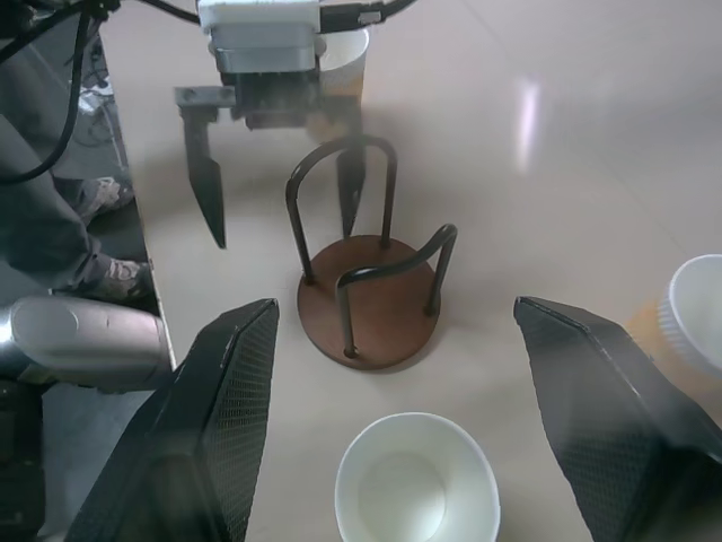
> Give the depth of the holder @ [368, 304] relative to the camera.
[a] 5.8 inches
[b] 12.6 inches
[b] 12.6 inches
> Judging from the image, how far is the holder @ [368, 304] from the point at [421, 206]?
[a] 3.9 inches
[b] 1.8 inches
[a] 3.9 inches
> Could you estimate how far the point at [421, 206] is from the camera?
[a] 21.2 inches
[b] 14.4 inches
[b] 14.4 inches
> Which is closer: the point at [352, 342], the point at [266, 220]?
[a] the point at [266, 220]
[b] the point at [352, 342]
[b] the point at [352, 342]
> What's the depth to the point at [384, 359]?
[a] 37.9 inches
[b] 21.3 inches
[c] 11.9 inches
[c] 11.9 inches
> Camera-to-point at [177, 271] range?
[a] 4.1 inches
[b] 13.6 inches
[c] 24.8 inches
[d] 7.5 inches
[b] 13.6 inches
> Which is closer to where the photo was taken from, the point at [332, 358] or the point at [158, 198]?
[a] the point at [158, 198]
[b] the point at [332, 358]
[b] the point at [332, 358]
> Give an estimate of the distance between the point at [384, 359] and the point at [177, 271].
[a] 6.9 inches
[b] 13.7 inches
[a] 6.9 inches
